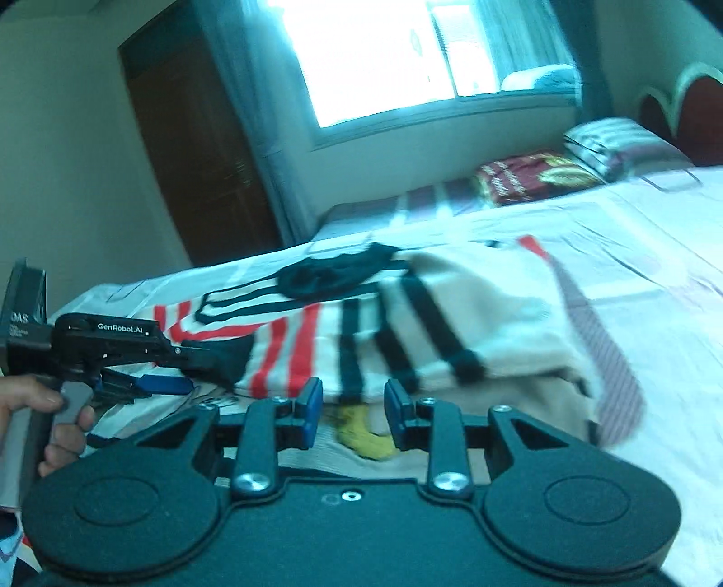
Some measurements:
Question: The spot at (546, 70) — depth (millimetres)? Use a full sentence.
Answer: In this image, the depth of the spot at (546, 70) is roughly 1561 millimetres.

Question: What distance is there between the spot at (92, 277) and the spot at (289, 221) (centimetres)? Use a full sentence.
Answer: The vector from the spot at (92, 277) to the spot at (289, 221) has a length of 129.1 centimetres.

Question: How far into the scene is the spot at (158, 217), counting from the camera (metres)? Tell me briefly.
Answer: The spot at (158, 217) sits 2.082 metres from the camera.

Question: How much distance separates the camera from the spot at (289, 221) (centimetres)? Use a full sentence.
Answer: The distance between the lens and the spot at (289, 221) is 191.7 centimetres.

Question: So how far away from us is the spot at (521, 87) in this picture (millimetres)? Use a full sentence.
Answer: In this image, the depth of the spot at (521, 87) is roughly 1671 millimetres.

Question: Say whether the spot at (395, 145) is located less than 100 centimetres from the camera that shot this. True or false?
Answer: false

